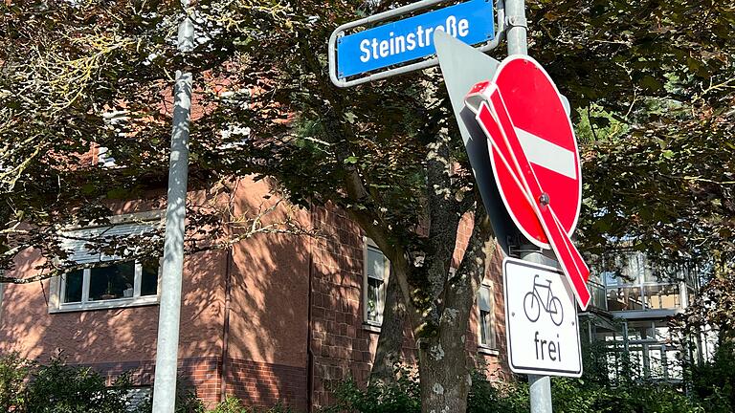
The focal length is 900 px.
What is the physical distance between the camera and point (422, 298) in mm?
10016

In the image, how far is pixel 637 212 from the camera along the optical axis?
1055cm

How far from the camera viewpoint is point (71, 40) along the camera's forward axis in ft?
30.4

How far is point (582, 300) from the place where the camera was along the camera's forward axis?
3.75 m

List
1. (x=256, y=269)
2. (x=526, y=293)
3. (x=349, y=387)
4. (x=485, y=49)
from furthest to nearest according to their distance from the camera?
(x=256, y=269) > (x=349, y=387) > (x=485, y=49) > (x=526, y=293)

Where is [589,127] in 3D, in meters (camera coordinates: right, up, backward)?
(3.54, 1.26, -14.37)

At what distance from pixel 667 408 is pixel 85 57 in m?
11.3

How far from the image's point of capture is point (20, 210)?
10.8 meters

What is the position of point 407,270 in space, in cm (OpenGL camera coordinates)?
(45, -72, -1016)

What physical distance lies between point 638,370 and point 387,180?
31.0 ft

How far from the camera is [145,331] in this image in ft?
50.9

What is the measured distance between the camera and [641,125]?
9.73 metres

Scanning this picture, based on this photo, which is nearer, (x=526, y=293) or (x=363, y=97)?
(x=526, y=293)

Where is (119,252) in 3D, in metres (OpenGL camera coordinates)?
(-3.41, -0.64, -12.37)

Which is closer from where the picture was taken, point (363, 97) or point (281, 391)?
point (363, 97)

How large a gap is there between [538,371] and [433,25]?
2421 millimetres

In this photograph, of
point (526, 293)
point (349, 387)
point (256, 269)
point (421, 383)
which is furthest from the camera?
point (256, 269)

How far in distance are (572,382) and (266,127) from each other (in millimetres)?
7510

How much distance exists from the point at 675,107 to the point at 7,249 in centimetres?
866

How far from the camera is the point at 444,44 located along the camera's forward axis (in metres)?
3.80

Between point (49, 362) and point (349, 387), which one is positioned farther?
point (49, 362)

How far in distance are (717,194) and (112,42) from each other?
6.80 metres

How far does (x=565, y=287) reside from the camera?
3.74 m
